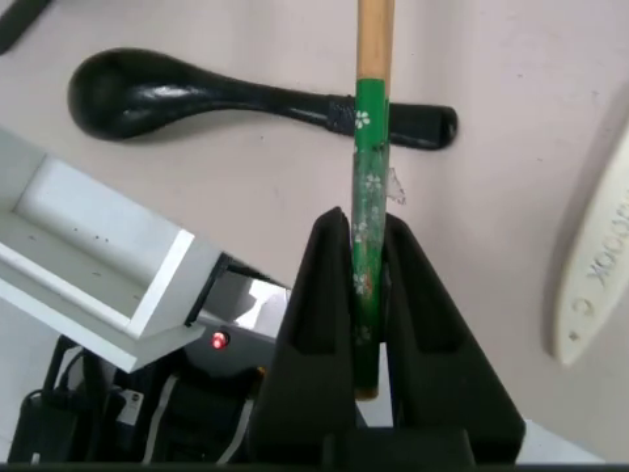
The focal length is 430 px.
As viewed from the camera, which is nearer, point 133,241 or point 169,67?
point 169,67

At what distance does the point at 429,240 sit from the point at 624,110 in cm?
10.4

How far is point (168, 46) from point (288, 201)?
3.53 inches

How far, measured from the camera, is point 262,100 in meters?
0.169

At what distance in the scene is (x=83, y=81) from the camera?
17.8 cm

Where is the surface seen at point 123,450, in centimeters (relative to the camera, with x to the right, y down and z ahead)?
(-34.9, 39.3, 78.5)

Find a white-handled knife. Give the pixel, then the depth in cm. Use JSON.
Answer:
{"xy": [628, 211], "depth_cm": 16.8}

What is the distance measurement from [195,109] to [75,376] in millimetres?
737

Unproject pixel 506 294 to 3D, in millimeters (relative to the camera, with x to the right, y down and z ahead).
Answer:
(82, 25, 178)

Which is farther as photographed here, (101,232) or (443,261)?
(101,232)

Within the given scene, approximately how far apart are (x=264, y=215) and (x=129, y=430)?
0.768m

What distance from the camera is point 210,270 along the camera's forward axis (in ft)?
1.962

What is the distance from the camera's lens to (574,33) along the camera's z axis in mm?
183

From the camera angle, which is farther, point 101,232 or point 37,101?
point 101,232

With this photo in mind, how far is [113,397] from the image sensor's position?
30.29 inches

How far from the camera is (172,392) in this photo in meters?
0.780

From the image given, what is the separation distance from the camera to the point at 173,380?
0.786 meters

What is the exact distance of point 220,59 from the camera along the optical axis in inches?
7.54
